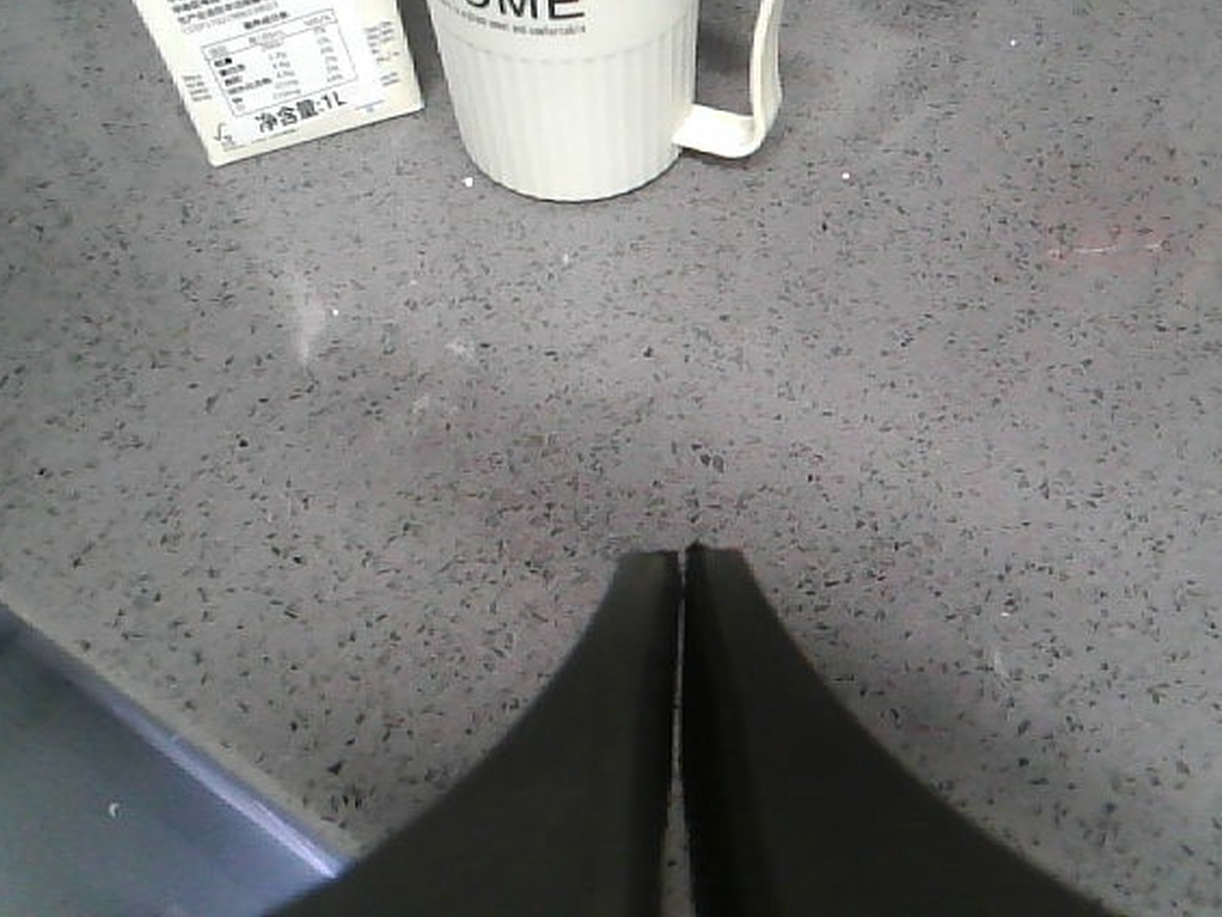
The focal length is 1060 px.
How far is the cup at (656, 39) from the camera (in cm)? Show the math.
Real size: about 9.7 cm
Edges: (436, 39), (778, 39)
Size in the image = 778 - 436 = 342 px
Distance = focal length * real size / size in the image = 1060 * 9.7 / 342 = 30.1 cm
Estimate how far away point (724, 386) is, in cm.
29.2
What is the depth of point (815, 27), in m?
0.390
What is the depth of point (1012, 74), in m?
0.376
